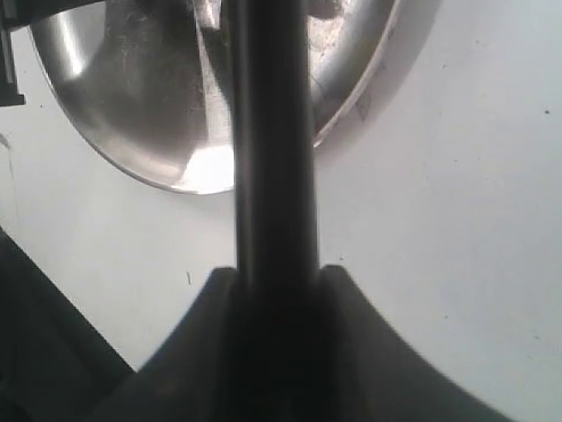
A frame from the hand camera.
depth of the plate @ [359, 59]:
0.25 metres.
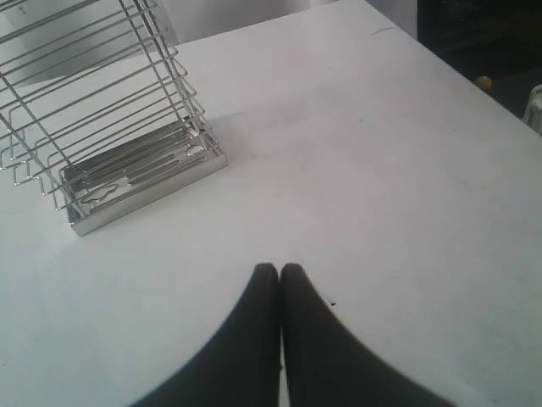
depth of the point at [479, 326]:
0.24 metres.
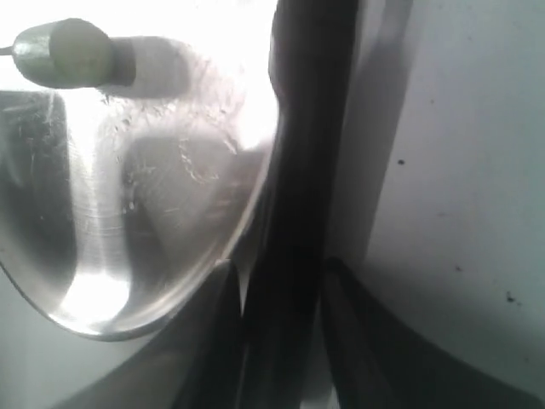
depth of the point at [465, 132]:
0.10 metres.
